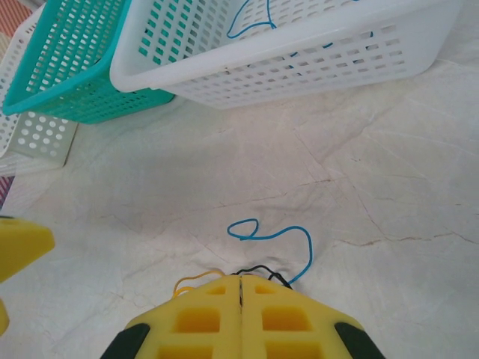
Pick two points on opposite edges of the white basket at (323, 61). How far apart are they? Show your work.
True size ≈ 23.9 cm
Edges: (115, 54), (436, 54)
Size in pixels = 436 − 115 = 321 px
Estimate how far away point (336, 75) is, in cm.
20.6
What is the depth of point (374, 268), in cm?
18.5
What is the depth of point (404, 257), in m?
0.178
